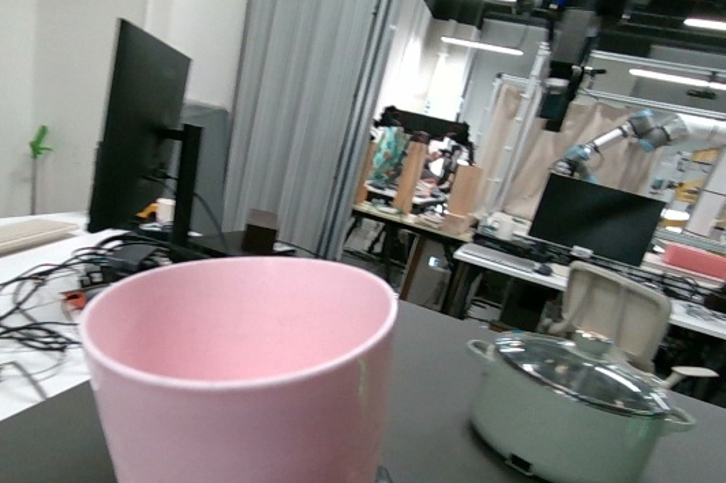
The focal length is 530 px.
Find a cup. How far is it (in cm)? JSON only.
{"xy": [239, 370], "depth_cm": 15.1}
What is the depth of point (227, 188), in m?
2.70
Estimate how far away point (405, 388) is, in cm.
88.9
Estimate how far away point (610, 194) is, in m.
2.46
